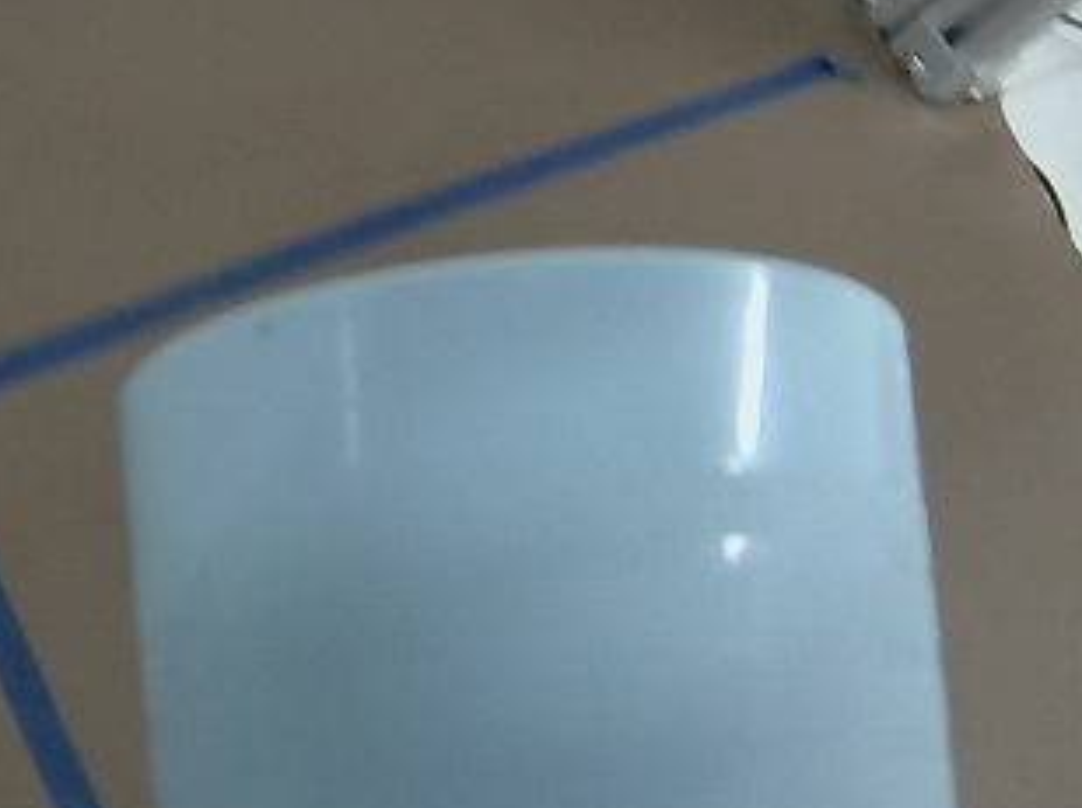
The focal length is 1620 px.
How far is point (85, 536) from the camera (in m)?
0.408
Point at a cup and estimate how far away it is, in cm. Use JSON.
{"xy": [548, 641], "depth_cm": 15.3}
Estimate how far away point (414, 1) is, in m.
0.534
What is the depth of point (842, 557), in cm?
16.5
